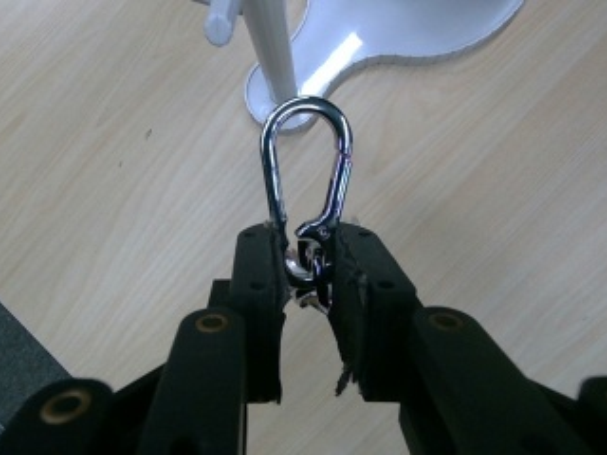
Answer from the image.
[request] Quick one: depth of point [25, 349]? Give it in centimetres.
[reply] approximately 100.1 centimetres
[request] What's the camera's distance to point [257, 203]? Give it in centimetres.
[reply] approximately 31.7 centimetres
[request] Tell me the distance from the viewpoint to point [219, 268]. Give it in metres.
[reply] approximately 0.318 metres
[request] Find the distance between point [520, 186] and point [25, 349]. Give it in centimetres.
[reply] approximately 116.5 centimetres
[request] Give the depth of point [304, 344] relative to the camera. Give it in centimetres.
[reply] approximately 31.7 centimetres
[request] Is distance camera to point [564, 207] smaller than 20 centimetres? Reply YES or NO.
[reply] NO
